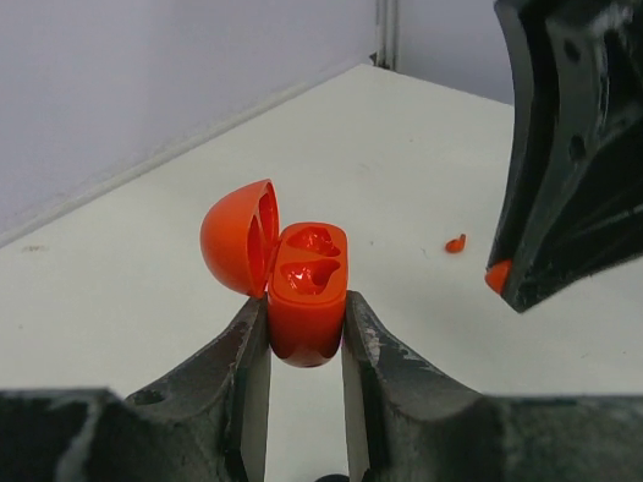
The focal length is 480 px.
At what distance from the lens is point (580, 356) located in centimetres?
40.5

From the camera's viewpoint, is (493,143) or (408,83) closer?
(493,143)

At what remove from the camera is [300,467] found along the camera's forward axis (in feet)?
1.146

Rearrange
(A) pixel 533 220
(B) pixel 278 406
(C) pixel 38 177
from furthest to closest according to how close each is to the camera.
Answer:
(C) pixel 38 177 > (B) pixel 278 406 > (A) pixel 533 220

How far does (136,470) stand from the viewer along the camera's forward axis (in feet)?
0.136

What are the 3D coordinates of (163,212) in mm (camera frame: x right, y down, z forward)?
(-199, -36, 595)

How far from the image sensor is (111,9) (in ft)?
1.804

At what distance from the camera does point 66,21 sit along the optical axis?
1.708 feet

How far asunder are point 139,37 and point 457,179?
1.435 feet

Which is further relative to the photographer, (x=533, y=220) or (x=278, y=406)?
(x=278, y=406)

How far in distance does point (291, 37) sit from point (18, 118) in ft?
1.391

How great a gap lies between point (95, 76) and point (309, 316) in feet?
1.880

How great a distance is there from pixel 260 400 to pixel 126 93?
0.597 meters

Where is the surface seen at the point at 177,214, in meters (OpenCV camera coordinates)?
(-0.178, -0.033, 0.588)

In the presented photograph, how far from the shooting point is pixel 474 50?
81.5cm

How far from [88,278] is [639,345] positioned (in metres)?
0.540

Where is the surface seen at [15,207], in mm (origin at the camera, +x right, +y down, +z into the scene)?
(-370, -41, 565)

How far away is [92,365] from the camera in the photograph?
0.429m

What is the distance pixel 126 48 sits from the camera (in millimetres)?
582

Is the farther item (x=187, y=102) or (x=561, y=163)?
(x=187, y=102)

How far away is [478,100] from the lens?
2.495 ft

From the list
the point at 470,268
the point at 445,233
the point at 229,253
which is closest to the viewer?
the point at 229,253

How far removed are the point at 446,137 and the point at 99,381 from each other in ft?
1.758
